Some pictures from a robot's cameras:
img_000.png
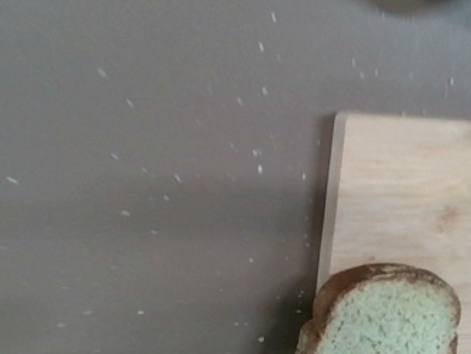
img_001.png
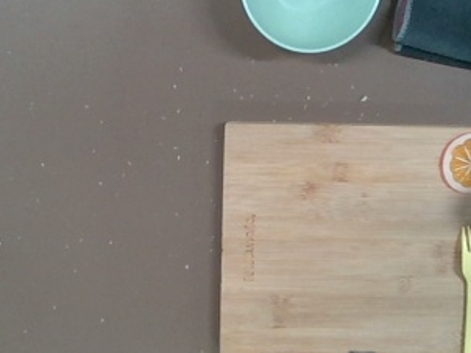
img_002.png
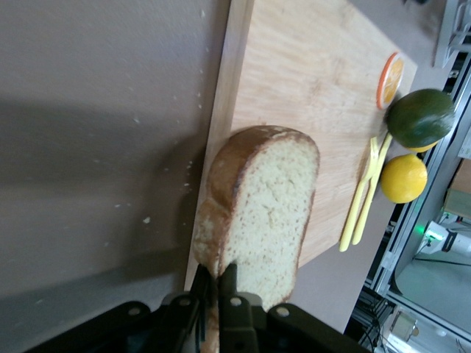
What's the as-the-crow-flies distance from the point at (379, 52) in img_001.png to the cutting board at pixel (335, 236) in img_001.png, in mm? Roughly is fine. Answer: 180 mm.
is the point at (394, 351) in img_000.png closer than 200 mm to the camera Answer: No.
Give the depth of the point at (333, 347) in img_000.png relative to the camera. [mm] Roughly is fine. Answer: 325 mm.
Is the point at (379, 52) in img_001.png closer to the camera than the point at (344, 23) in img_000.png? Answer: No.
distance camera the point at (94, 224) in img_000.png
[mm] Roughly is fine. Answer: 311 mm.
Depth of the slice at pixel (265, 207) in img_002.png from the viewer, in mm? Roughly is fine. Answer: 168 mm.
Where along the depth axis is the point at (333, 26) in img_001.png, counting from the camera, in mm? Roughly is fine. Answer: 525 mm.
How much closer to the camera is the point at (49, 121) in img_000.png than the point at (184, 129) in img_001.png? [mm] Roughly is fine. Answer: 278 mm.
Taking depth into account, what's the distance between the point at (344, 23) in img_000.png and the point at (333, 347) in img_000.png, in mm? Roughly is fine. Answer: 192 mm.
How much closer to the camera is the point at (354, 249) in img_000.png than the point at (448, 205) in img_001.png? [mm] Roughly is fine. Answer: 248 mm.
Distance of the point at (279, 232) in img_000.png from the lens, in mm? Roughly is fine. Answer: 338 mm.
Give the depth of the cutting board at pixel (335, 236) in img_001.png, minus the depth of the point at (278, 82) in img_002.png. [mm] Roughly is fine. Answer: 416 mm.
